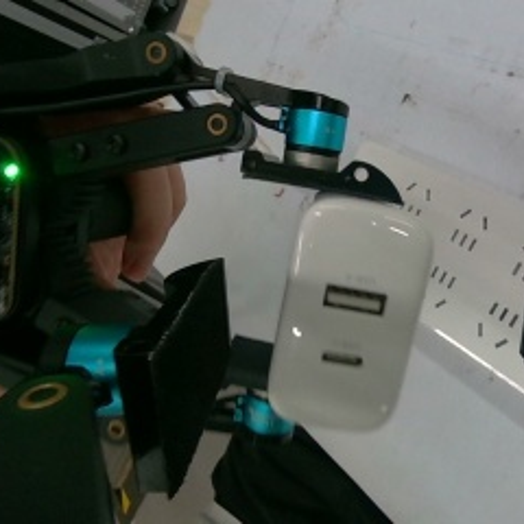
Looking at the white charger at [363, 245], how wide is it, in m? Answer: Roughly 0.02 m.
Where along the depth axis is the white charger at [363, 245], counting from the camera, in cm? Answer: I'd say 7 cm.
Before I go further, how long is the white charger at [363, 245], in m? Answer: That's around 0.04 m.
